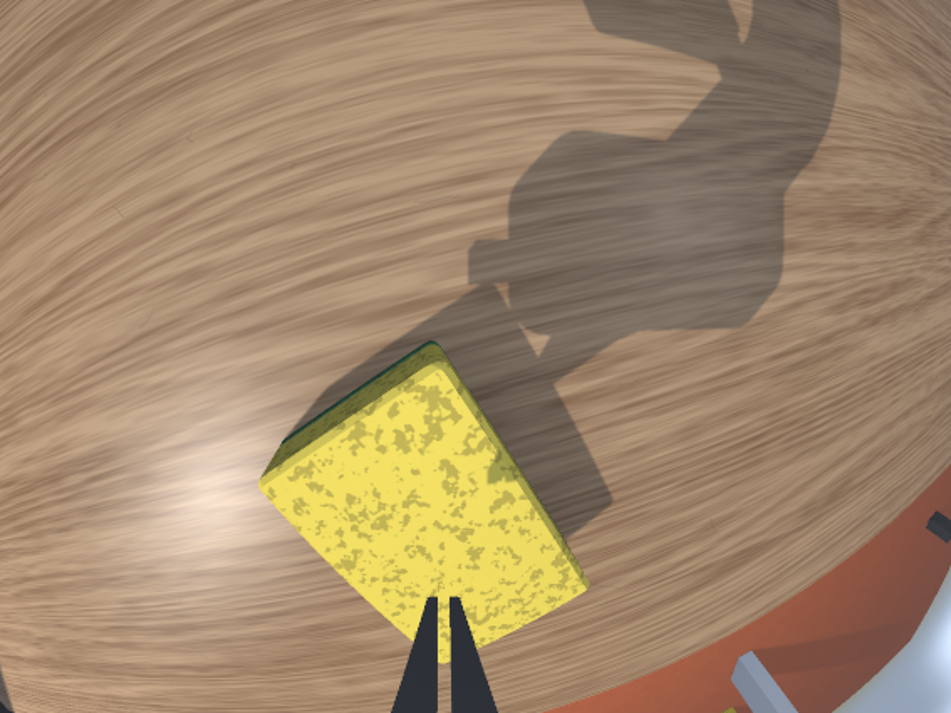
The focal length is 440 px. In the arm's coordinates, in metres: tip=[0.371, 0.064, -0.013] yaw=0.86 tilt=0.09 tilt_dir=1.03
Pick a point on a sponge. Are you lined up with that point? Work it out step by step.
Sponge: at (423, 504)
Going straight down, the gripper lands at: (434, 532)
Gap right in the picture ≈ -0.003 m
Gap up in the picture ≈ 0.010 m
Picture right, in the arm's axes = (cos(yaw), sin(yaw)) = (cos(0.86), sin(0.86)) = (0.652, 0.758)
Picture up, in the arm's axes = (-sin(yaw), cos(yaw)) = (-0.758, 0.652)
Move = gap right × picture right + gap up × picture up = -0.003 × (0.652, 0.758) + 0.010 × (-0.758, 0.652) = (-0.010, 0.004) m
Target = tip + move = (0.371, 0.064) + (-0.010, 0.004) = (0.361, 0.068) m
Length of the move = √((-0.010)² + 0.004²) = 0.011 m
Lined up (within 0.02 m)? 0.011 < 0.02, so yes
